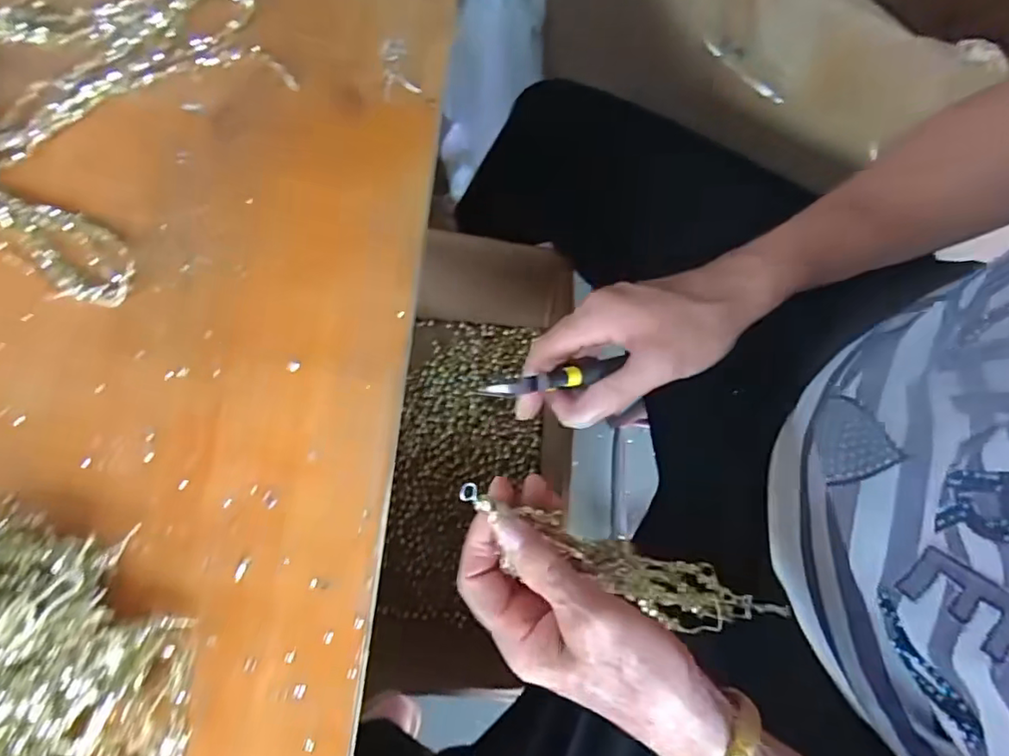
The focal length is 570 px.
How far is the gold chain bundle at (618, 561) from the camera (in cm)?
32.1
